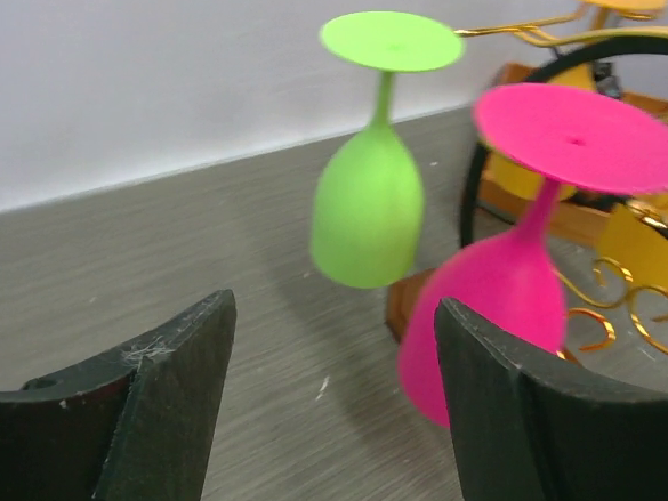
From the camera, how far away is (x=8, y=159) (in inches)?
18.66

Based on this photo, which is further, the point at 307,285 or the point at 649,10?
the point at 307,285

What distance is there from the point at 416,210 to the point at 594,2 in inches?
7.43

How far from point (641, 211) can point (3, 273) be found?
0.526 meters

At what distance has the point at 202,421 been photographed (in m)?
0.115

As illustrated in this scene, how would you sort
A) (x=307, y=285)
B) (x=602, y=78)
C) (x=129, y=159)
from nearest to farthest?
(x=307, y=285) → (x=129, y=159) → (x=602, y=78)

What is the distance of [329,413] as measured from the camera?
359 millimetres

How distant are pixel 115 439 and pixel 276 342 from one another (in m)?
0.334

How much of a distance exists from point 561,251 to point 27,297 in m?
0.553

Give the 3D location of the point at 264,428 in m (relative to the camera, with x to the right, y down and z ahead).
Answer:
(-0.054, 0.139, 0.347)

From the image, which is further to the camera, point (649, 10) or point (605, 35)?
point (649, 10)

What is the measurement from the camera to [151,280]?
1.436 feet

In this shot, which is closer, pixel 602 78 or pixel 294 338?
pixel 294 338

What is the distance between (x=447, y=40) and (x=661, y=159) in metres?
0.132

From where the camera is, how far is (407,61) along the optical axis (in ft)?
0.721

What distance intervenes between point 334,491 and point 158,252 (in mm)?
288

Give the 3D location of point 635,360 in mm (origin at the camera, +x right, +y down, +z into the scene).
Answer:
(283, 103, 411)

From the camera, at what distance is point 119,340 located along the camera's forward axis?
1.281 feet

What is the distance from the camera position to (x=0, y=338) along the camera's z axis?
15.12 inches

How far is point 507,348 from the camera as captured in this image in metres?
0.096

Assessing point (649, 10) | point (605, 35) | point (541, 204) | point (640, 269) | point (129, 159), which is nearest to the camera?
point (541, 204)

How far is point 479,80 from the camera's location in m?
0.731

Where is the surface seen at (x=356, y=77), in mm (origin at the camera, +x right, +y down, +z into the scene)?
(32, -239, 615)
